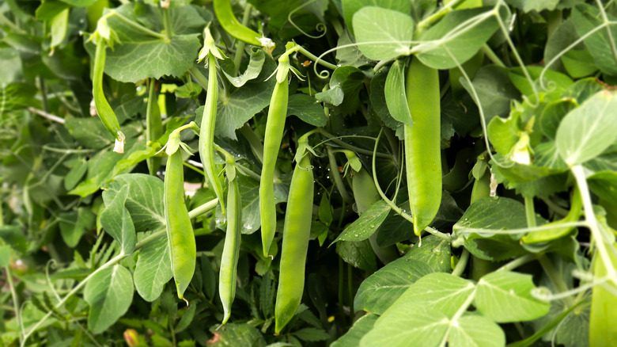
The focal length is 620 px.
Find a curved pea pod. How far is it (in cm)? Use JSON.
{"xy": [295, 245], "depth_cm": 25.2}
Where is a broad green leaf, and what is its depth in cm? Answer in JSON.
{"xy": [152, 47], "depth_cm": 28.7}
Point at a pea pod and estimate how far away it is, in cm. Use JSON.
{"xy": [274, 150], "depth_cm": 23.7}
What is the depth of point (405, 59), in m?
0.216
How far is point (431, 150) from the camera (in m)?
0.218
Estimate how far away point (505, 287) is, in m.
0.192
